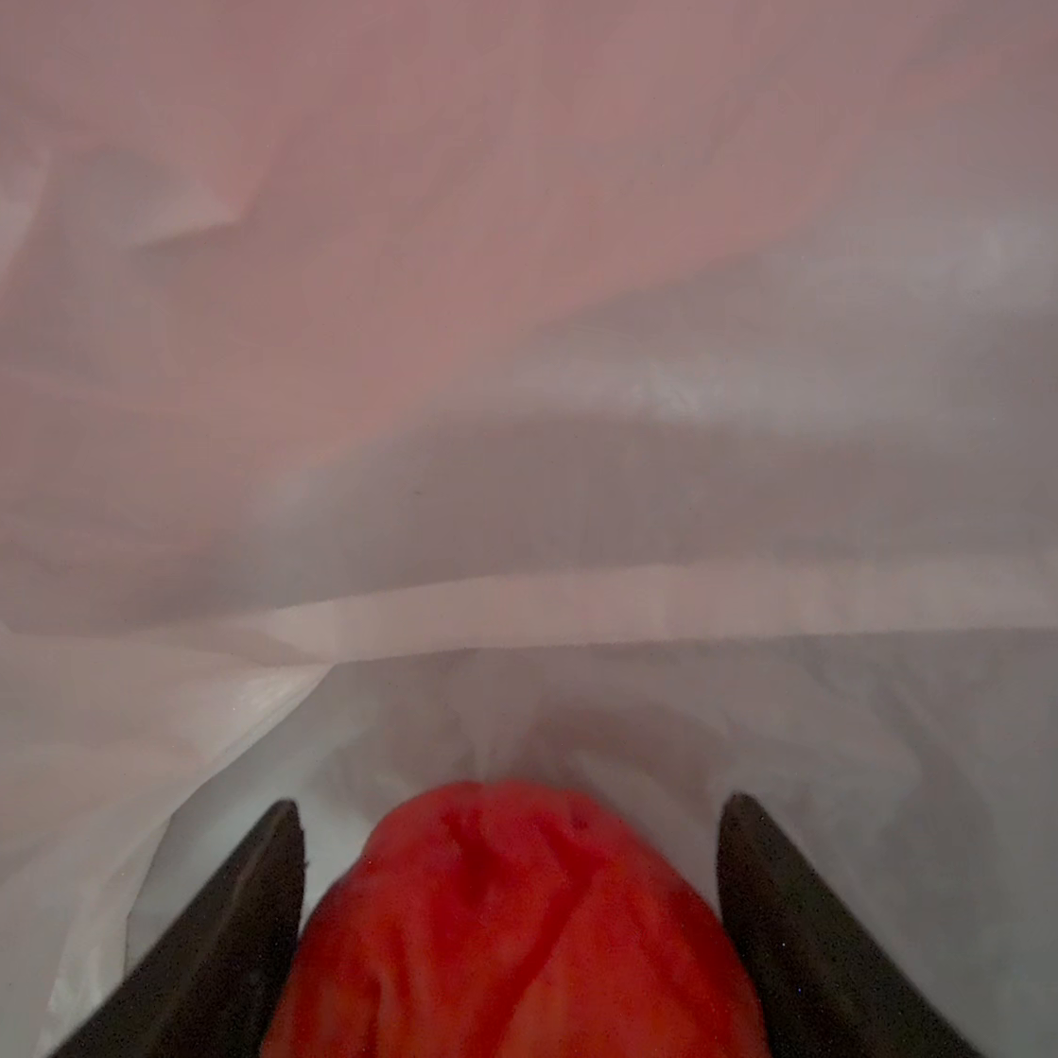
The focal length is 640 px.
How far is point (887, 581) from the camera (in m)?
0.108
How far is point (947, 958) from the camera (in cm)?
10.0
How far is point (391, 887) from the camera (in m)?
0.079
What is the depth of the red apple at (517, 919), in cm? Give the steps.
True span ~ 5.1 cm
Edge pixels: (310, 919), (718, 919)
Apparent span = 718 - 310 = 408 px
Distance from the camera = focal length * true span / apparent span = 640 * 5.1 / 408 = 8.0 cm
